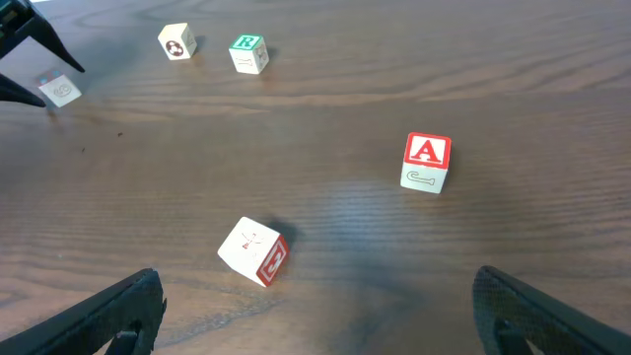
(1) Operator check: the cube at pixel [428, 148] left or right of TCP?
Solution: Right
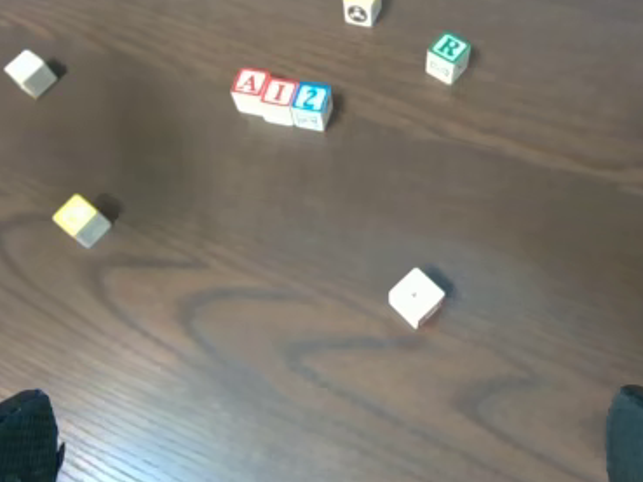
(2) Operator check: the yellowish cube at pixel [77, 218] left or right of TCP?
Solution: Left
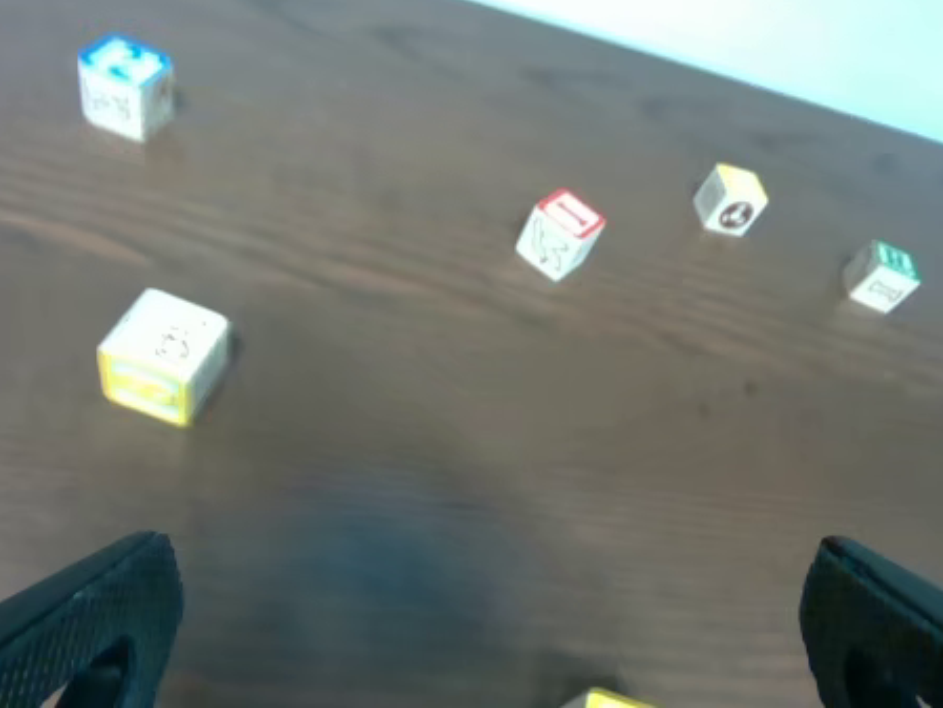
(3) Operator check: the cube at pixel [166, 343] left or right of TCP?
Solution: Left
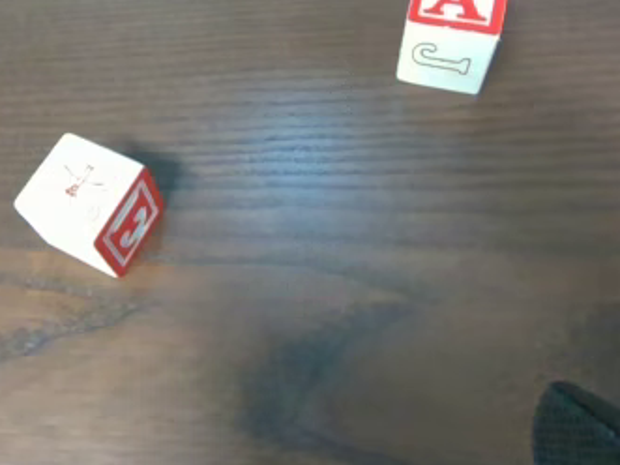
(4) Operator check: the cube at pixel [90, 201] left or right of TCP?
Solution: Left
